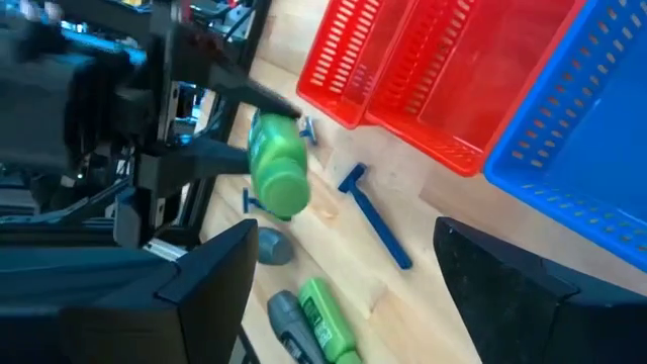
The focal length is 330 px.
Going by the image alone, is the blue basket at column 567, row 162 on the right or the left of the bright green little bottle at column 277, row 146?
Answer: right
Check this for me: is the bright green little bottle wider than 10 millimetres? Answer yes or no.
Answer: yes
